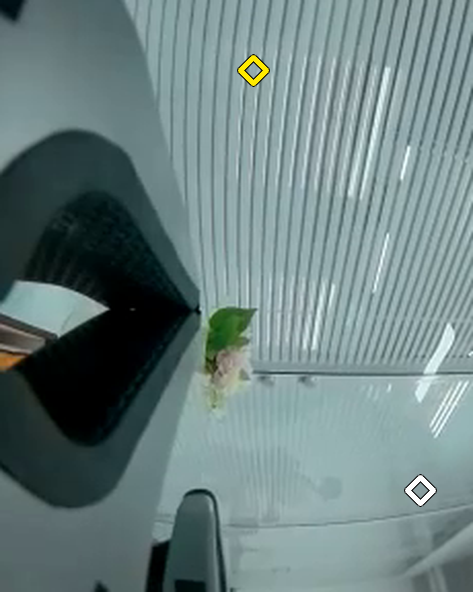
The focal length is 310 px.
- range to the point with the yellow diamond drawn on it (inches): 16.8
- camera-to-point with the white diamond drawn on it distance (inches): 41.6
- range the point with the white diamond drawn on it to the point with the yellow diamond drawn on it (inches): 61.7
